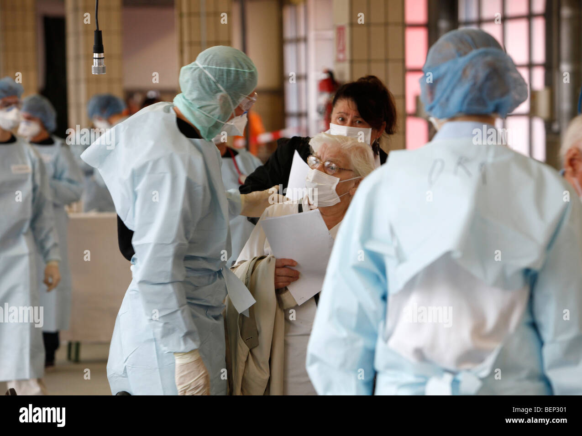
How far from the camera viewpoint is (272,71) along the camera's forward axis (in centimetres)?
1348

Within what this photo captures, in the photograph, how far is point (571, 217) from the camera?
133cm

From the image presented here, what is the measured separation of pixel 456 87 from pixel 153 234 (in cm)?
92

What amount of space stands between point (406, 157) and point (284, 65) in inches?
489

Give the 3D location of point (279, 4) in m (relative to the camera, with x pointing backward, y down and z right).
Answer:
(-13.45, -4.31, -0.23)

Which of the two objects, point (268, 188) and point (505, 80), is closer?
point (505, 80)

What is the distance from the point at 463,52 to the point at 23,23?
1097cm

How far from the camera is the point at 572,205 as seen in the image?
52.5 inches

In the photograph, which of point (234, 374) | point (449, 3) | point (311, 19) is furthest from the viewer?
point (311, 19)

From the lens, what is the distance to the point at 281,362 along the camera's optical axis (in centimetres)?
219

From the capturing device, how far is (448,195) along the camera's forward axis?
1.33 meters

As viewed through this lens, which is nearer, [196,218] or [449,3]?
[196,218]

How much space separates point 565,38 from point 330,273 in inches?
288

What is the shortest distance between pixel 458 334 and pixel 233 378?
3.41 ft

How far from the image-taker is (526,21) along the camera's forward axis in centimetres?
814

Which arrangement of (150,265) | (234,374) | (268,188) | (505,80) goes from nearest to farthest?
(505,80) < (150,265) < (234,374) < (268,188)

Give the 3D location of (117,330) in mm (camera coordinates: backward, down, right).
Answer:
(-2133, 361, -553)

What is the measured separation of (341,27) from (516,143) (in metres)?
4.00

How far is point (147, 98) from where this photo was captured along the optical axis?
617cm

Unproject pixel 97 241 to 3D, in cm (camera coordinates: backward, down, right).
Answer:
(-516, 18, -150)

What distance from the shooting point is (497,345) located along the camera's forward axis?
1.37 metres

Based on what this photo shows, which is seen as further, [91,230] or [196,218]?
[91,230]
